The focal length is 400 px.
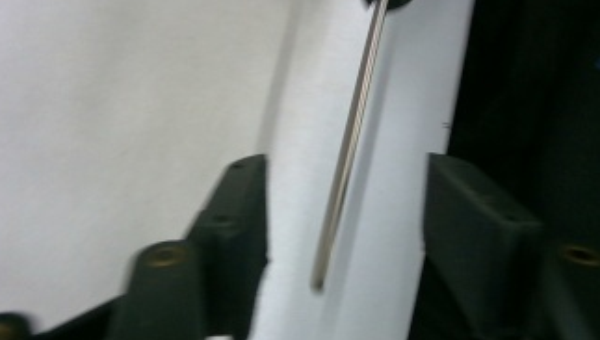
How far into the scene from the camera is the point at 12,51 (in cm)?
17.9

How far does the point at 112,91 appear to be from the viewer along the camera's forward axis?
0.594ft

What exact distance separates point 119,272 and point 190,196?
0.043 m

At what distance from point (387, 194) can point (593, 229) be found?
11.6cm

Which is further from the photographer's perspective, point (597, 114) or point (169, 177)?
point (597, 114)

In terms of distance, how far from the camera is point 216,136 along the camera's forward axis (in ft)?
0.601

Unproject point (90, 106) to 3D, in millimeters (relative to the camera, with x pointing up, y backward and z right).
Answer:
(28, -180, -92)

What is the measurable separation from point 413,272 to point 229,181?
12.5 centimetres

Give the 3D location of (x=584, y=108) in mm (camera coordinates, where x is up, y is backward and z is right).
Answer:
(35, -223, 163)

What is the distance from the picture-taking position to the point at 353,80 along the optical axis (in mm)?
191

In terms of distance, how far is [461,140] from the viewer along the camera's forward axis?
0.239 metres

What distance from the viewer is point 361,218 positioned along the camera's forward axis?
18.6cm

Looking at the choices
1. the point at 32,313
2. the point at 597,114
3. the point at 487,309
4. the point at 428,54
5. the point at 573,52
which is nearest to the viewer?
the point at 487,309

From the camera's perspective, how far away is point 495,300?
7.3cm

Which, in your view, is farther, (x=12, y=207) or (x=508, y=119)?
(x=508, y=119)

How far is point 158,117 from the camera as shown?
182mm

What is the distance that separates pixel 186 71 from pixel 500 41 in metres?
0.189

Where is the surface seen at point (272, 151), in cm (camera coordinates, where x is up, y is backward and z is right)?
(0.9, -18.5, -1.3)

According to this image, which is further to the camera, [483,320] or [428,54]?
[428,54]

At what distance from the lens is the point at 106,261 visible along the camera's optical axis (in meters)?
0.175

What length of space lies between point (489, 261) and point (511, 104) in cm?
20.2

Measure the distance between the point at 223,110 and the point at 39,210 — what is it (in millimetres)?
88

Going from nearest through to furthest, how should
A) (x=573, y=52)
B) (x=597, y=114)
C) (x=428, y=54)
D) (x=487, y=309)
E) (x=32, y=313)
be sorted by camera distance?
(x=487, y=309) → (x=32, y=313) → (x=428, y=54) → (x=597, y=114) → (x=573, y=52)
